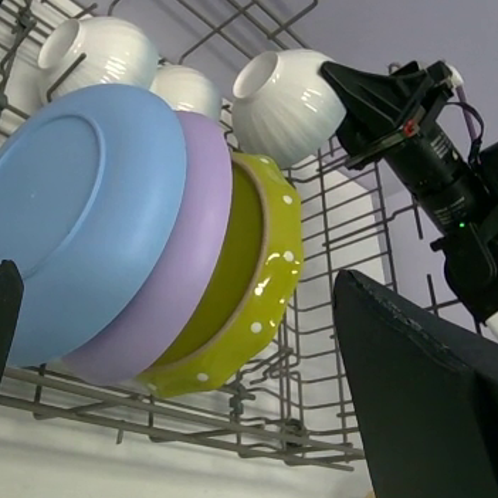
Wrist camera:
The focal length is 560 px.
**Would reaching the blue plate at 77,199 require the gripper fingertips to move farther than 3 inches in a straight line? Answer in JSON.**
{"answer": true}

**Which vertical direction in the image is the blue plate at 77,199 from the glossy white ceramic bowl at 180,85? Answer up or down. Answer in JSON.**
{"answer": "down"}

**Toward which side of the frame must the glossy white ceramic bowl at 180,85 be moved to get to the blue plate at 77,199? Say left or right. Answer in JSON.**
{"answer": "left"}

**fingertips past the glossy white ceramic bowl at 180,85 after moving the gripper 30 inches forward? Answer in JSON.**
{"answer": true}

